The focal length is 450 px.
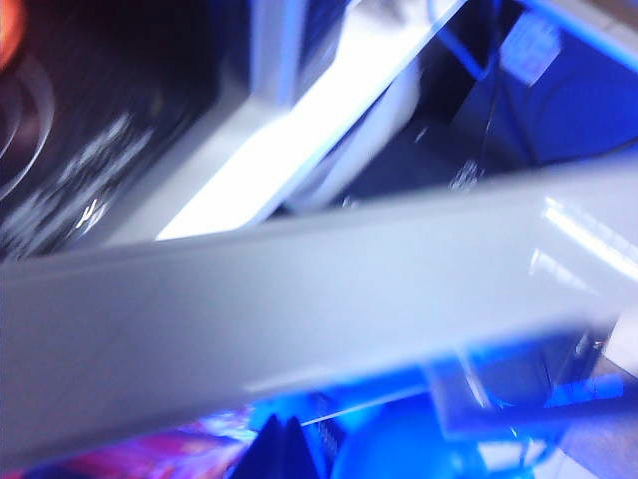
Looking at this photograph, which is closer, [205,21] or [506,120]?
[205,21]

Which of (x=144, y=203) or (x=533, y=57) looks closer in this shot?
(x=144, y=203)

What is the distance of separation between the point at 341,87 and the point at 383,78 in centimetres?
5.5

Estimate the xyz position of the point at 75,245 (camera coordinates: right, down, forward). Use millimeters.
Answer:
(-163, 4, 309)

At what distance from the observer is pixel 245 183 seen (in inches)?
14.67

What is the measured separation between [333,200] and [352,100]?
271mm

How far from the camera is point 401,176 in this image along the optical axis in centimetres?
71.4

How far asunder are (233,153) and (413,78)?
0.437 metres

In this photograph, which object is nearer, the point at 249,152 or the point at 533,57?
the point at 249,152

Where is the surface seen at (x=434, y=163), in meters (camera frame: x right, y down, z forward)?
(0.187, -0.123, 0.733)

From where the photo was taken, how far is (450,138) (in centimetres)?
75.9

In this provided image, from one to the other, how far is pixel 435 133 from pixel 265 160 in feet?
1.511

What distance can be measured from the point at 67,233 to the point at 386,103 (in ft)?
1.656

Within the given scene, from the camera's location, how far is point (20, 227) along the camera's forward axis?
28.7cm

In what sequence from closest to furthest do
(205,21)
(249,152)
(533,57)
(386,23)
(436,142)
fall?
(205,21)
(249,152)
(386,23)
(533,57)
(436,142)

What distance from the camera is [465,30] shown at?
2.065ft

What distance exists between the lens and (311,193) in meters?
0.677

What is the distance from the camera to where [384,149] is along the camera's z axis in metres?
0.732

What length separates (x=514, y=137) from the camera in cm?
72.1

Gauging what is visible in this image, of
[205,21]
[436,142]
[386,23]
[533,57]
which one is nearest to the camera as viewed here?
[205,21]

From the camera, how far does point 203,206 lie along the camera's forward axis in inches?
13.97

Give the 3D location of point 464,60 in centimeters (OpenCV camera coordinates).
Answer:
(20.4, -25.1, 63.6)

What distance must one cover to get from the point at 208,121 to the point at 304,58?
0.087 m
